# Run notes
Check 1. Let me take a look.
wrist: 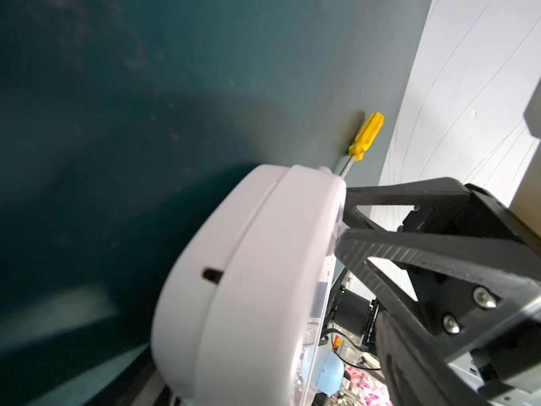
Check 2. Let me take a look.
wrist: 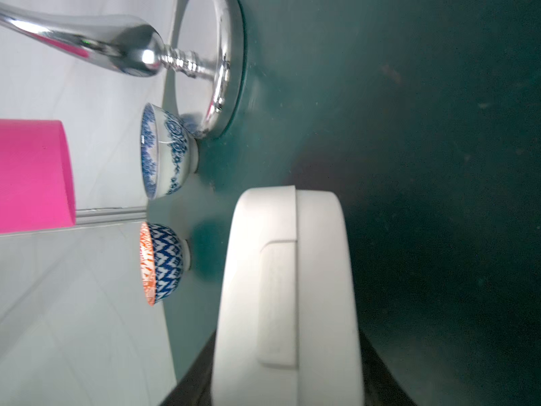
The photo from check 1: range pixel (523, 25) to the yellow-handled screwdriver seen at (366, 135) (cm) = 49.8
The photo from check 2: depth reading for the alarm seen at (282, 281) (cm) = 6.5
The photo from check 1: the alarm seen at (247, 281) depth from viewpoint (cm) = 6.1
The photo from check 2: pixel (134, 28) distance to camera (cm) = 20.1
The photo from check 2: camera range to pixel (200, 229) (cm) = 32.0
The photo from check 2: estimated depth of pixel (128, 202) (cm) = 67.0
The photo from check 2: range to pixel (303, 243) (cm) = 7.1
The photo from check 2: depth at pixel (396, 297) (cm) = 10.6
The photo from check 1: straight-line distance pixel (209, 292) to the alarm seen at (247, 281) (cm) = 1.0
